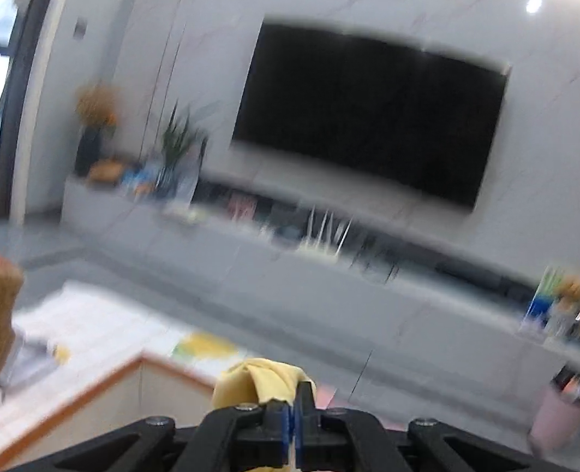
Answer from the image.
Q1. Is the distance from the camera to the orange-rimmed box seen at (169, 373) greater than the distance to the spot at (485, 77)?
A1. No.

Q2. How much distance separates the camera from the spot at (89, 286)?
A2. Around 1.59m.

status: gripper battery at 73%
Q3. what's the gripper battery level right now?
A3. the gripper battery is at 73%.

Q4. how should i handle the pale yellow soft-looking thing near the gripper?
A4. grip it gently and lift slowly, since it looks like soft fabric that could snag or slip.

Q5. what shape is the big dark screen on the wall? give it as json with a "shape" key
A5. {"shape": "rectangle"}

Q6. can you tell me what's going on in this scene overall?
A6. it's a blurry indoor view of what looks like a living room, with a big dark screen on a pale wall and a long light-coloured ledge below it holding plants and assorted small items. closer in there's a pale box-like thing with a brownish-orange edge. at the bottom, dark gripper parts are in view with some pale yellow cloth-like material by them.

